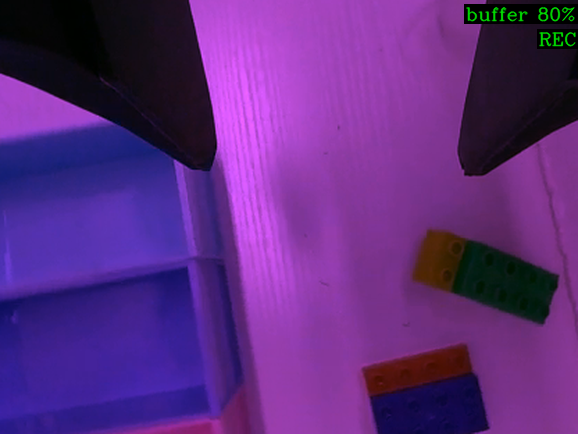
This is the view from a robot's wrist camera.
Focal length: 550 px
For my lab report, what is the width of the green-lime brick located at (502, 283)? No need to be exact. Looks like 3 cm.
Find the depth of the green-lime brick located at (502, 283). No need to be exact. The depth is 30 cm.
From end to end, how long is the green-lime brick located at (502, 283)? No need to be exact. I'd say 8 cm.
